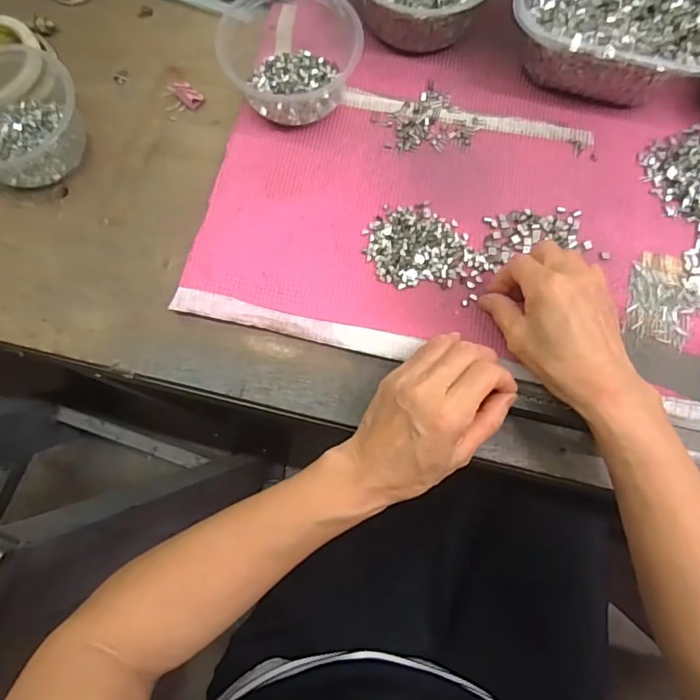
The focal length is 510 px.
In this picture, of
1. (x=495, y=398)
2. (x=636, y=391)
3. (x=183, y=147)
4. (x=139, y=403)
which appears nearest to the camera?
(x=636, y=391)

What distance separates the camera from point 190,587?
0.335 m

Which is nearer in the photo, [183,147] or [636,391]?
[636,391]

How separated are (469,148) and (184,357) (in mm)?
303

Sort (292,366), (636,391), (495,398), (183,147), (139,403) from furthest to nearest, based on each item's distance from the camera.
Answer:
(139,403) → (183,147) → (292,366) → (495,398) → (636,391)

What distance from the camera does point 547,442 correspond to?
1.320ft

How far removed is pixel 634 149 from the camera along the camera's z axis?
447mm

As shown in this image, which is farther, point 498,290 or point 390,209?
point 390,209

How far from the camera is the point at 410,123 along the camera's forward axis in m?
0.452

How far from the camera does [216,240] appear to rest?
43.1cm

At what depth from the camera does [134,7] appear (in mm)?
503

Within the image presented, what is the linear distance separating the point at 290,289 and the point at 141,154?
19.4 cm

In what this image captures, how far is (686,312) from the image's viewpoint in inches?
16.08

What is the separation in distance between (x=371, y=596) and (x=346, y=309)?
267 mm

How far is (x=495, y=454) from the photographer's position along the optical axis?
0.398m

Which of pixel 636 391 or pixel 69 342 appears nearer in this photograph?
pixel 636 391

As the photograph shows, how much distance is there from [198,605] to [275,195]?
1.035 feet

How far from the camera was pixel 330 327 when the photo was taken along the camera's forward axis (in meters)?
0.409

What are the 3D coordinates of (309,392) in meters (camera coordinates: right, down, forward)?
(-0.033, 0.034, 0.412)

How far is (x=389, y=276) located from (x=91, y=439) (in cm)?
88.3

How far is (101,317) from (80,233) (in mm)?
81

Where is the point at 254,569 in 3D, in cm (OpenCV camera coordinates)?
(-6.4, 14.6, 34.8)

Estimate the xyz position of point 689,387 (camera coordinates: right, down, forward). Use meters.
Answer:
(0.262, 0.029, 0.397)
